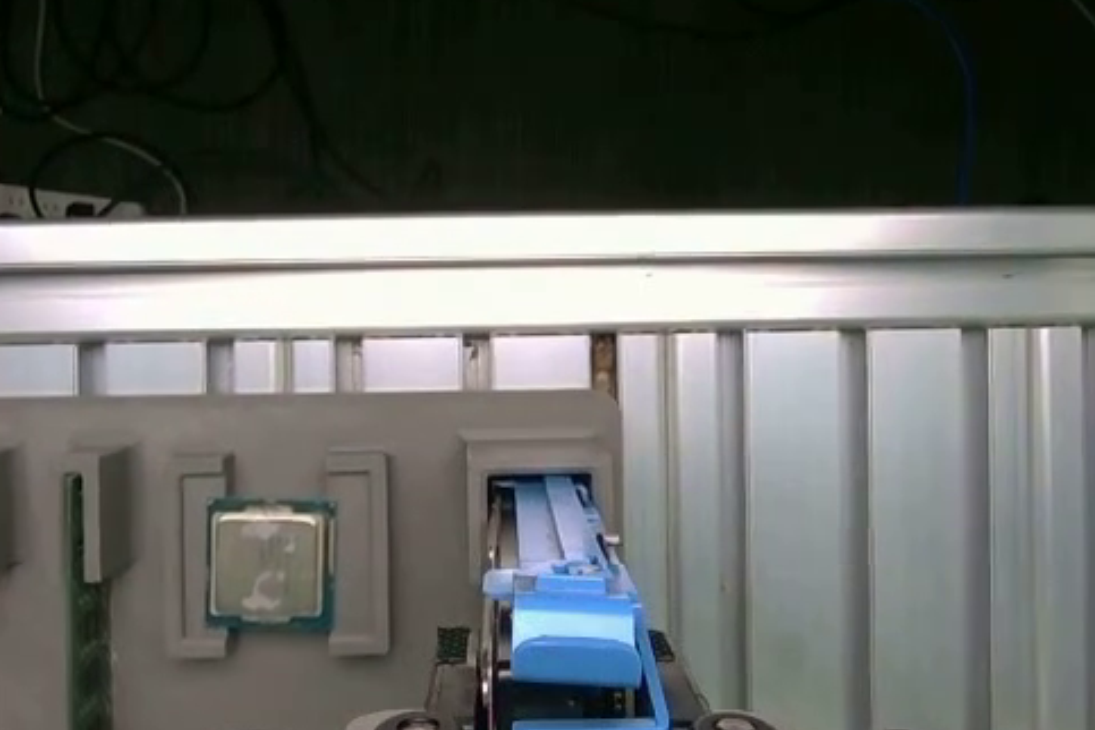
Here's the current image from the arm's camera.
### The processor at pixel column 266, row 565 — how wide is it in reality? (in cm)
3.6 cm

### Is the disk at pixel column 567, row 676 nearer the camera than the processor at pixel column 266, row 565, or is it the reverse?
The disk

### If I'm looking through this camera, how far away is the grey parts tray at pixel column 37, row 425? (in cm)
26.8 cm

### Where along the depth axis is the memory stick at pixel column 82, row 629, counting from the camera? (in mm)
250 mm

